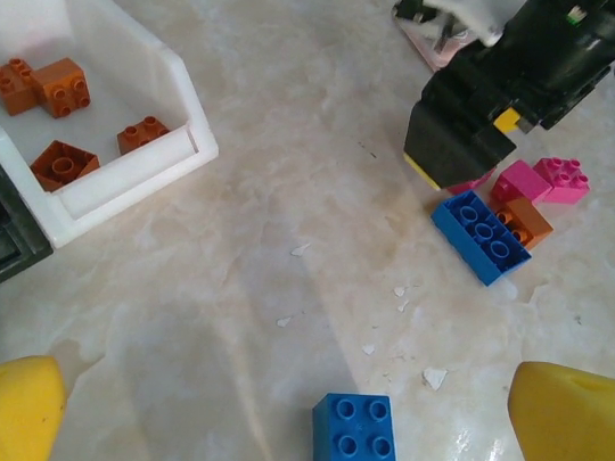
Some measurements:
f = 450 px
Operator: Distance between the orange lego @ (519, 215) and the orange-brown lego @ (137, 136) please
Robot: 273 mm
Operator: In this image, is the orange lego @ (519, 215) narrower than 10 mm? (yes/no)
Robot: No
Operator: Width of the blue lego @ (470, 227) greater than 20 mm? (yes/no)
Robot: Yes
